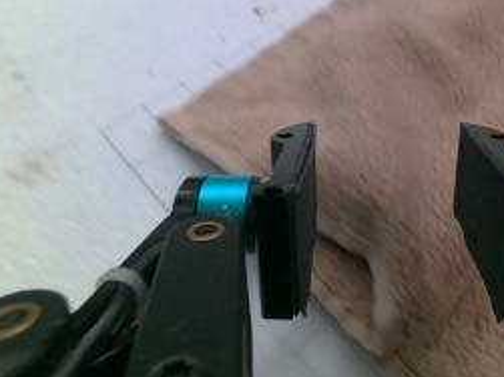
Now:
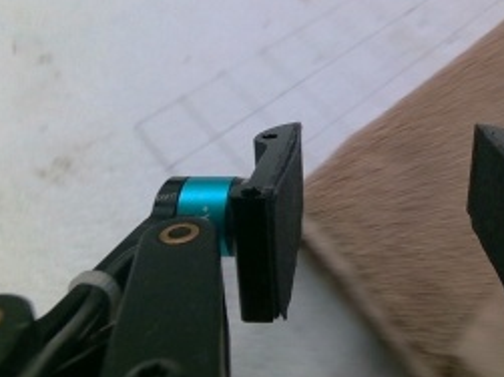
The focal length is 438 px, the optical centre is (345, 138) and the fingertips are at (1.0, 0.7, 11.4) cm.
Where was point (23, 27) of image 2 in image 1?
out of view
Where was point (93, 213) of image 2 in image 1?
[61, 209]
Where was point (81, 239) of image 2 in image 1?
[51, 233]
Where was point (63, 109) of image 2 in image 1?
[34, 119]
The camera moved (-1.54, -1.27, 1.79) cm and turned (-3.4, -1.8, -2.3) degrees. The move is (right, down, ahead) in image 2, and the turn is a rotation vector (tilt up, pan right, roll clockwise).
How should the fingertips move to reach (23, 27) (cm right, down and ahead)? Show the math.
In image 1: out of view, so can't triangulate
Depth by eye: about 18.5 cm
Right of the camera: about -13.8 cm
Down from the camera: about -4.8 cm
Offset = (right, down, depth) - fingertips = (-13.8, -4.8, 18.5) - (1.0, 0.7, 11.4) = (-14.8, -5.5, 7.1) cm
Is that point where the fingertips would close? no
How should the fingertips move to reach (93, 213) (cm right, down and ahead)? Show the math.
In image 1: (61, 209)
Lens distortion: small
Without the rotation = (61, 209) rotated by (3.4, 1.8, 2.3) degrees = (80, 171)
Shift in y = 171 - 213 = -42 px
Pixels from centre = 171 - 138 = 33 px
Depth = (focal length * move down - pixels from centre * move ahead) / shift = (438 * (-1.27) - 33 * 1.79) / (-42) = (-556.26 - 59.07) / (-42) = -615.33 / (-42) = 14.7 cm
Right of the camera = (x - centre x) * depth / focal length = (93 - 345) * 14.7 / 438 = -8.5 cm
Down from the camera = (y - centre y) * depth / focal length = (213 - 138) * 14.7 / 438 = 2.5 cm
Offset = (right, down, depth) - fingertips = (-8.5, 2.5, 14.7) - (1.0, 0.7, 11.4) = (-9.5, 1.8, 3.3) cm
Is that point where the fingertips would close? no
